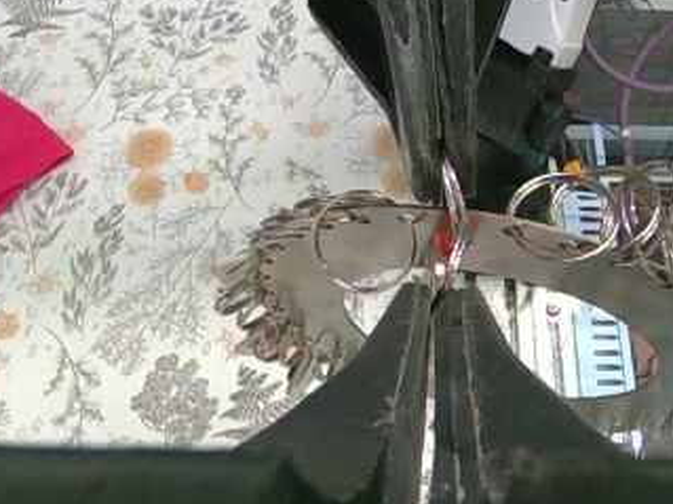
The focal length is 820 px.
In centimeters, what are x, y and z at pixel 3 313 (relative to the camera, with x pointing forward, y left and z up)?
(63.7, 23.9, -4.3)

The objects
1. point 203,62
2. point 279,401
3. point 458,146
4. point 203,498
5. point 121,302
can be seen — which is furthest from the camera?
point 203,62

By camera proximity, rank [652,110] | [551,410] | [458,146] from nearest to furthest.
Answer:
[551,410] → [458,146] → [652,110]

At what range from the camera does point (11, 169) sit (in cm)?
68.0

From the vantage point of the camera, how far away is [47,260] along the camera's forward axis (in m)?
0.65

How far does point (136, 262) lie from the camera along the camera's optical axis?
64.7 cm

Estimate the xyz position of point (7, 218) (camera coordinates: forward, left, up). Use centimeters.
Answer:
(67.7, 25.3, 2.8)

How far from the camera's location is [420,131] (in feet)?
0.49

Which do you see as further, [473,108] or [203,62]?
[203,62]

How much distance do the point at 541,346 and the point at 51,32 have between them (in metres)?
0.52

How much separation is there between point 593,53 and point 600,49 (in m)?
0.02

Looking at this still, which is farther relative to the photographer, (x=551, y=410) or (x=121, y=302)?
(x=121, y=302)

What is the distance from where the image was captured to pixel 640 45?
71.5 centimetres

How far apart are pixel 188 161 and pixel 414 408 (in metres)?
0.62

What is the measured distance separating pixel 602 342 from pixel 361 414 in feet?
1.73

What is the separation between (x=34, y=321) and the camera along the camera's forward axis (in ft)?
2.07

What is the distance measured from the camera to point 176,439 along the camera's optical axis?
578 millimetres

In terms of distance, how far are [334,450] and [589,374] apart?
0.53 meters

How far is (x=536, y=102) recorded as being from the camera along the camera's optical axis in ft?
1.73

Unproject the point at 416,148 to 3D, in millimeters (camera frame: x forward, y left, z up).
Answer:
(149, -15, 19)

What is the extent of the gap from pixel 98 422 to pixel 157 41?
349 mm

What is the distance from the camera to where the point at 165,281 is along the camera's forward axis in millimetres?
636

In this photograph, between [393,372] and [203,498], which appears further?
[393,372]
